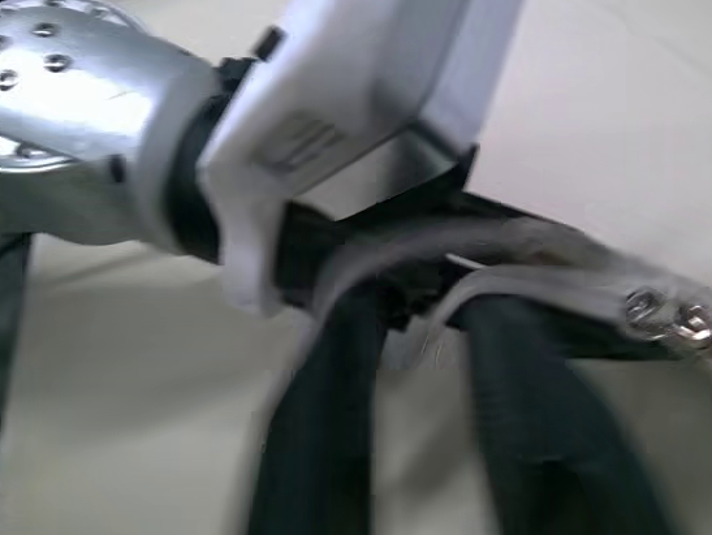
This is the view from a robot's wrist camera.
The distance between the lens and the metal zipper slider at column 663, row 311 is 10 centimetres.
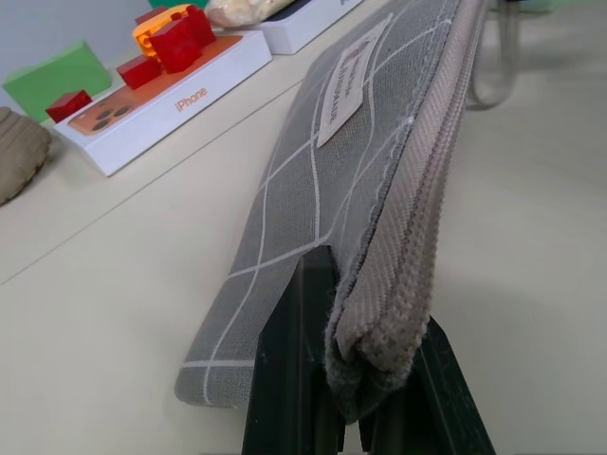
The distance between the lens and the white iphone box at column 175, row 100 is 30 centimetres.
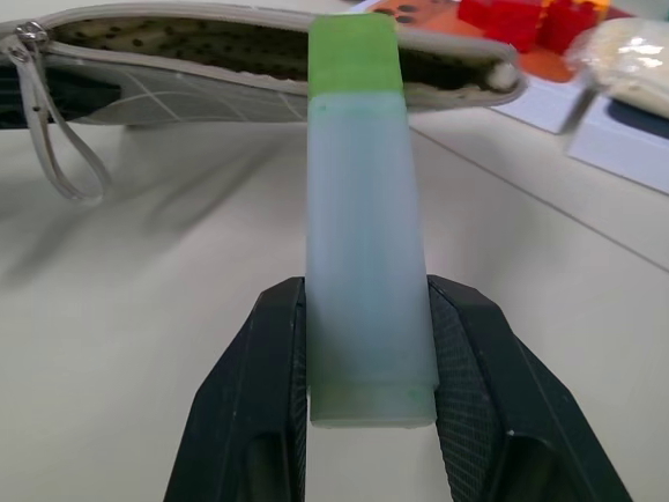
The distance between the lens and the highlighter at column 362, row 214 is 10 centimetres.
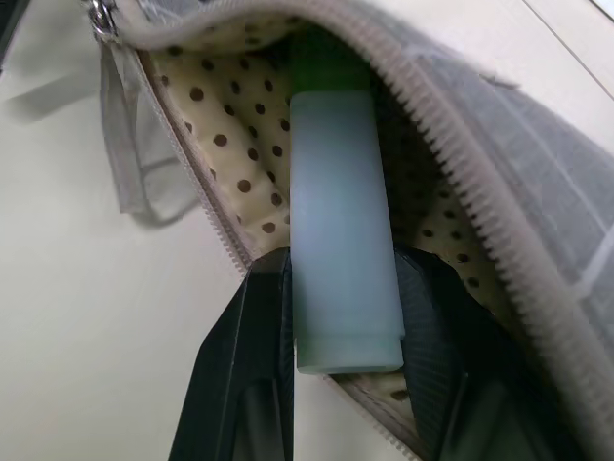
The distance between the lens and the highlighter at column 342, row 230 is 9 centimetres.
